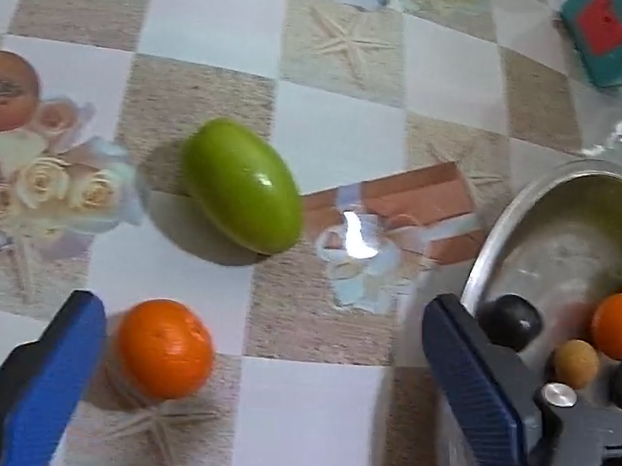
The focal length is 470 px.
### The green mango at pixel x=240, y=184: how wide?
3.5cm.

### What's the camera depth reading for the green mango at pixel x=240, y=184?
16.6cm.

### Give the depth of the bowl at pixel x=545, y=209 relative to the camera.
20.4cm.

